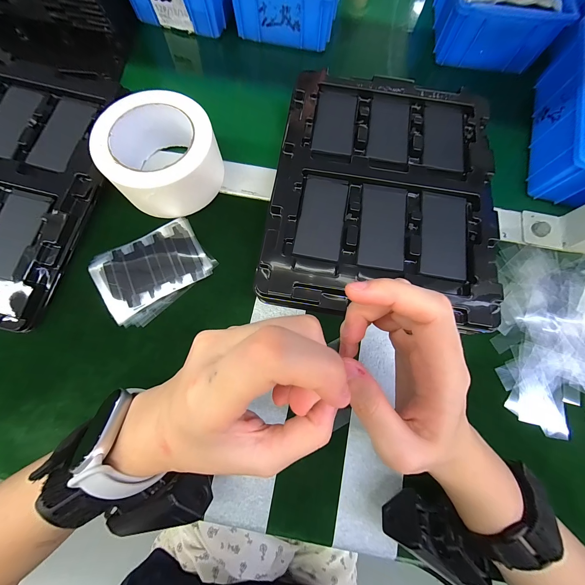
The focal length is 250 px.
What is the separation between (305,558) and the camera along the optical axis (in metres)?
0.360

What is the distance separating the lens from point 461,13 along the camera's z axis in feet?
0.984

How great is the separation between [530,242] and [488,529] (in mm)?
275

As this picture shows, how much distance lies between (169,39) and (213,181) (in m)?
0.297

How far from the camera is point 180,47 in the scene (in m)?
0.386

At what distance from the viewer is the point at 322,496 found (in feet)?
0.700

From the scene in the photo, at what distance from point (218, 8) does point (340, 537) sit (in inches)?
24.21

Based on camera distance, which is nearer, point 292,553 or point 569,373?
point 569,373

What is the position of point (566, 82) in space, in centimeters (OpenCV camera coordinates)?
(30.5, -23.4, 28.1)

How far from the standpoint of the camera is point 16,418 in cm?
22.8

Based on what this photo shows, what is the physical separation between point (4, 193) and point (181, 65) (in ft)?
1.065

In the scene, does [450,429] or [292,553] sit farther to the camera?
[292,553]

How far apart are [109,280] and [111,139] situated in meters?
0.142

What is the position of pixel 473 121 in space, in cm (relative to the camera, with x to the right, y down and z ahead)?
(20.4, -19.3, 28.5)

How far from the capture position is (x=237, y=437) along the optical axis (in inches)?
4.57

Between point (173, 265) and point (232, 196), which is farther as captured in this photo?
point (232, 196)

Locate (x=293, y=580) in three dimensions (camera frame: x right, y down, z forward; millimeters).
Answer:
(1, 412, 362)

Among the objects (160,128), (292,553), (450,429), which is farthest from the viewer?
(292,553)

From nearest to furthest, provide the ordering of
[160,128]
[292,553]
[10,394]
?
[10,394] → [160,128] → [292,553]

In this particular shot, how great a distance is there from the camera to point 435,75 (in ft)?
1.204

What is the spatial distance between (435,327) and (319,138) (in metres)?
0.252

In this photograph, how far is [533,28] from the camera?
0.304m

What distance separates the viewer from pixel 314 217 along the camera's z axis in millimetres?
250
